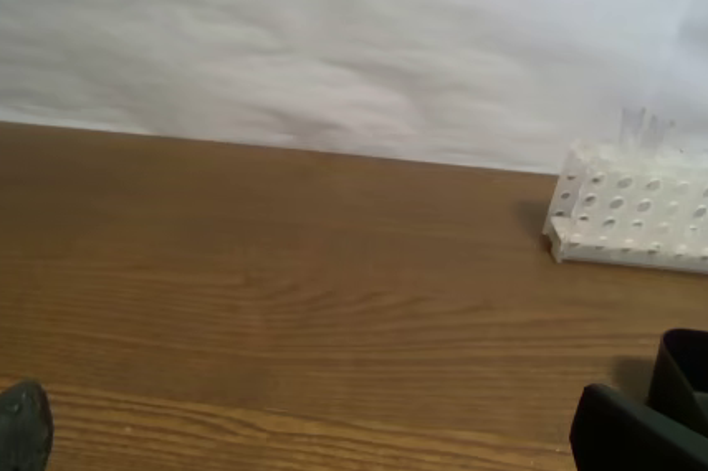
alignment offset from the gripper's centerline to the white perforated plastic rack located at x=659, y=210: 0.264 metres right, 0.113 metres down
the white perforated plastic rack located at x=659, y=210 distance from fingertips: 0.443 metres
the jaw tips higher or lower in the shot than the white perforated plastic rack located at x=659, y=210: lower
